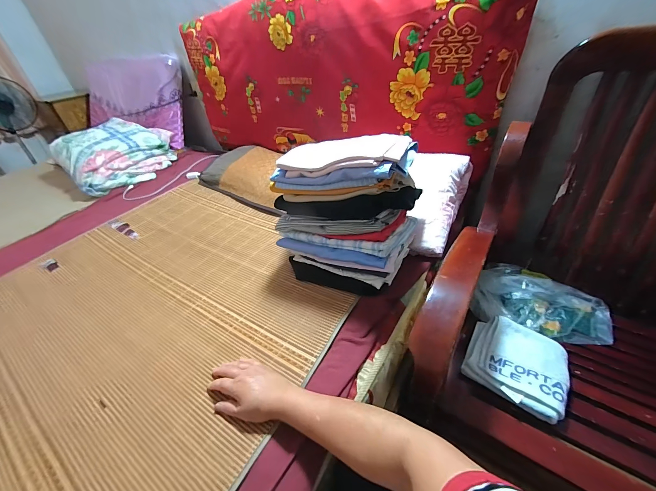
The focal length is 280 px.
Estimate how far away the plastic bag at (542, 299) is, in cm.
76.5
